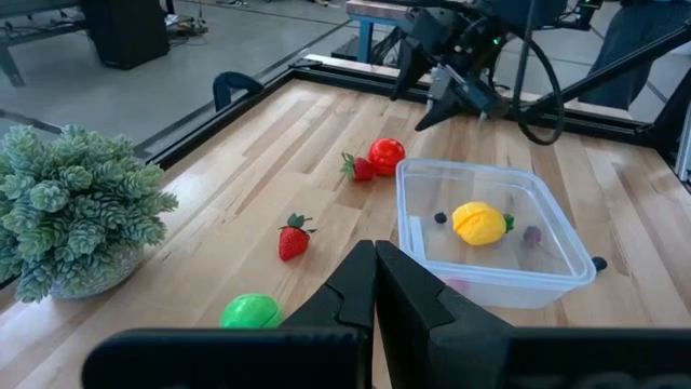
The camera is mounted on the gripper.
Would lining up on the strawberry at (x=294, y=239) mean heading right?
Options: Yes | No
No
You're looking through the wrist camera. How would you move to aim straight at the tiny dark berry at (x=603, y=263)?
Options: left 0.27 m, then down 0.14 m | right 0.27 m, then down 0.14 m | left 0.27 m, then up 0.14 m | right 0.27 m, then up 0.14 m
right 0.27 m, then down 0.14 m
Identify whether the yellow fruit is left or right of the gripper in the image.
Options: left | right
right
Where does the bushy grey-green plant sit, left or right, with respect to the gripper?
Options: left | right
left
left or right to line up w/ the red tomato?
Options: right | left
right
